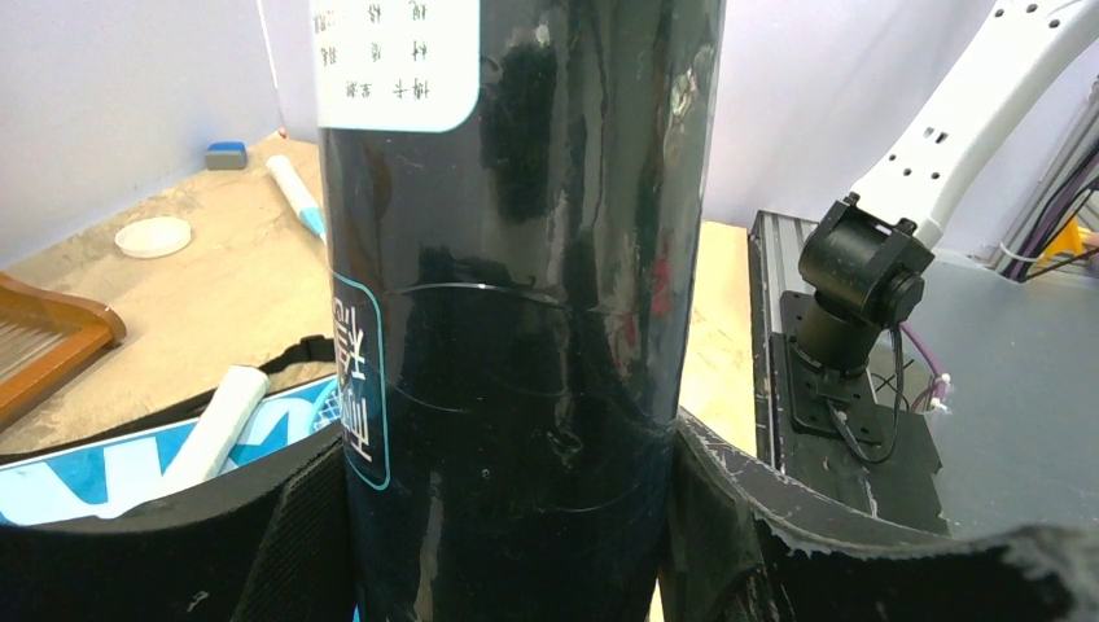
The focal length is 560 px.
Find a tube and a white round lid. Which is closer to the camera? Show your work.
Tube: pixel (519, 259), depth ≈ 7.1 cm
White round lid: pixel (153, 237), depth ≈ 57.5 cm
Compare the depths: 7.1 < 57.5
Closer to the camera: tube
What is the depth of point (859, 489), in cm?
40.3
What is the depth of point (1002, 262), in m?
0.669
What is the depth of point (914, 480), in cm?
41.2
